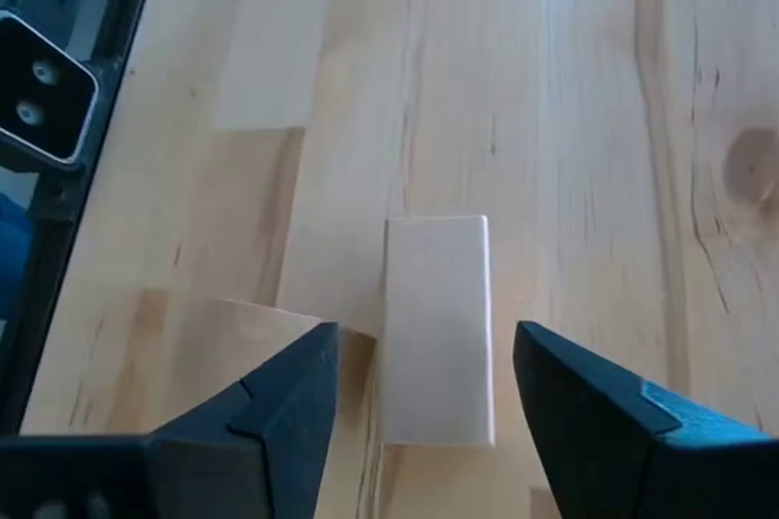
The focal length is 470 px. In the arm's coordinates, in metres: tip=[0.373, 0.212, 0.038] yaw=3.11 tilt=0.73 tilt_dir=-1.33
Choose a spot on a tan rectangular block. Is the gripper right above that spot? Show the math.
Tan rectangular block: pixel (436, 325)
Where the gripper would land: (440, 349)
Offset right in the picture ≈ -0.001 m
Offset up in the picture ≈ 0.006 m
Picture right, in the arm's axes = (cos(yaw), sin(yaw)) = (cos(3.11), sin(3.11)) = (-1.000, 0.032)
Picture up, in the arm's axes = (-sin(yaw), cos(yaw)) = (-0.032, -1.000)
Move = offset right × picture right + offset up × picture up = -0.001 × (-1.000, 0.032) + 0.006 × (-0.032, -1.000) = (0.001, -0.006) m
Goal = tip + move = (0.373, 0.212) + (0.001, -0.006) = (0.374, 0.206) m
Length of the move = √(0.001² + (-0.006)²) = 0.006 m
Lined up (within 0.02 m)? 0.006 < 0.02, so yes
